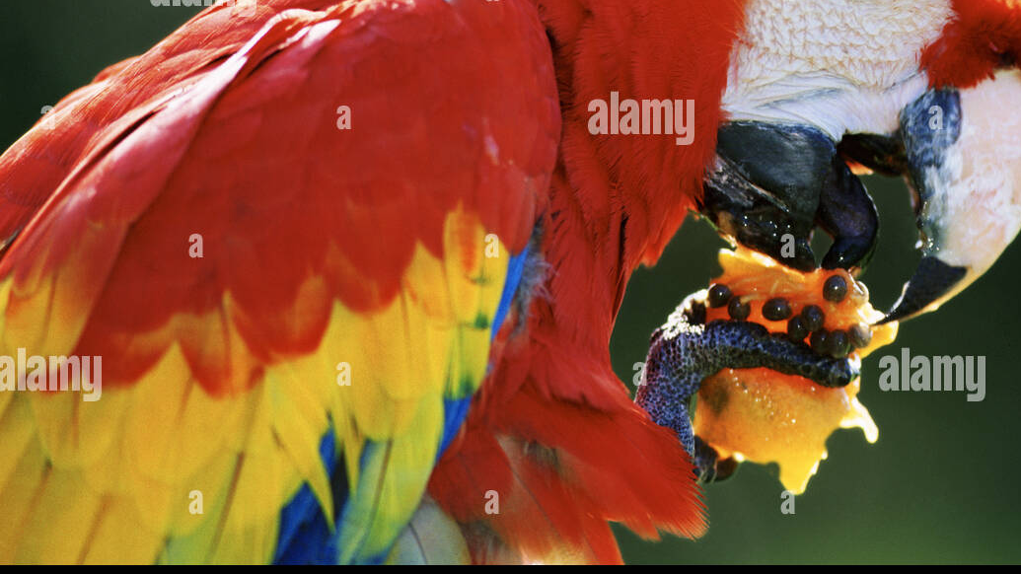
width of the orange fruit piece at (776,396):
4.1 centimetres.
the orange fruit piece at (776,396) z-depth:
50.1 centimetres.
